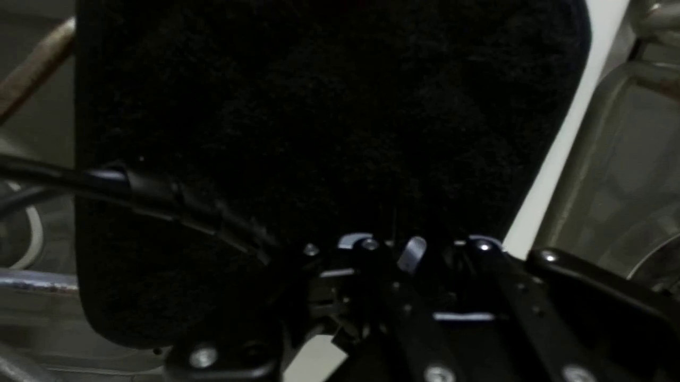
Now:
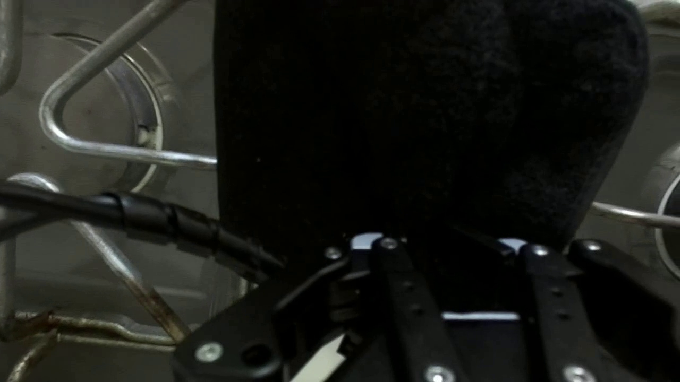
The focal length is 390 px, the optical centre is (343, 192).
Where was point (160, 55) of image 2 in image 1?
out of view
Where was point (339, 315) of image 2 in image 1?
moved
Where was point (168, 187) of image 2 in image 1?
out of view
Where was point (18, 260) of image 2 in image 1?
out of view
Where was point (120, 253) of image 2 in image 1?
out of view
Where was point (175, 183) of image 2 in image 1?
out of view
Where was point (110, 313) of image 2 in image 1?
out of view
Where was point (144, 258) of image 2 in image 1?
out of view
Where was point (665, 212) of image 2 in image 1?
out of view
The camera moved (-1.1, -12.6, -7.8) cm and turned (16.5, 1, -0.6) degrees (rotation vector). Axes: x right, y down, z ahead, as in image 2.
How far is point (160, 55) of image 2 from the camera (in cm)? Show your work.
Match in image 1: out of view, so can't triangulate
Depth by eye ≈ 21.7 cm
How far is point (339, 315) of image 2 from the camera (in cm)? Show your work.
Match in image 1: it moved, so can't triangulate
Depth by eye ≈ 11.9 cm
